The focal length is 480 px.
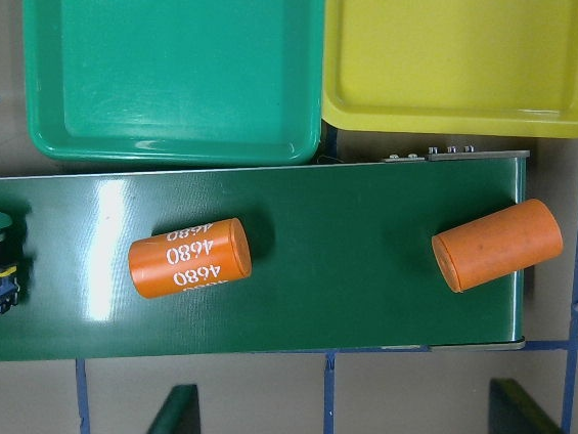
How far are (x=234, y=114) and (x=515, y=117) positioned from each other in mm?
247

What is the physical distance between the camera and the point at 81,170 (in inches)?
17.48

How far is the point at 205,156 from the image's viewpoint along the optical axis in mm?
413

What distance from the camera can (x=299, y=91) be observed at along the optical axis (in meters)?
0.412

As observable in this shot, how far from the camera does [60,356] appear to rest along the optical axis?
1.286 ft

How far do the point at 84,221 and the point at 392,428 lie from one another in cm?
34.7

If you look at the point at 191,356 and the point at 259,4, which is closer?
the point at 259,4

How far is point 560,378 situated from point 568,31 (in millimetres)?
327

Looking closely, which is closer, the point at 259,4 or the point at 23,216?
the point at 23,216

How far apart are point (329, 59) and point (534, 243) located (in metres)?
0.222

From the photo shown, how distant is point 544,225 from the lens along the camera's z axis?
13.54 inches

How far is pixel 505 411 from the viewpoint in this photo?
5.12 inches

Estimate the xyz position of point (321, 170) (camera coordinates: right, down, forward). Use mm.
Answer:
(26, -36, 370)

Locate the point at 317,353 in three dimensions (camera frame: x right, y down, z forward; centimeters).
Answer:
(2.8, 13.3, 46.1)

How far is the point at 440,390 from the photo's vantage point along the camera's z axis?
46.2cm

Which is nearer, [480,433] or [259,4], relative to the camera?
[259,4]

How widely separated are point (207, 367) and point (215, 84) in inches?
10.56

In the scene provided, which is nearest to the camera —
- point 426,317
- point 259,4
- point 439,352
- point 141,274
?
point 141,274

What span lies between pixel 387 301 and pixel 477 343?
0.082 meters

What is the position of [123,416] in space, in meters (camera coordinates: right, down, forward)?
(-0.164, 0.198, 0.476)

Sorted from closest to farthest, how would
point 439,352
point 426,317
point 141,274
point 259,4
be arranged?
point 141,274 → point 426,317 → point 259,4 → point 439,352

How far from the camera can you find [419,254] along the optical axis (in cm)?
37.6

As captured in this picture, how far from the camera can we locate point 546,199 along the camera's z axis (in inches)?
17.09
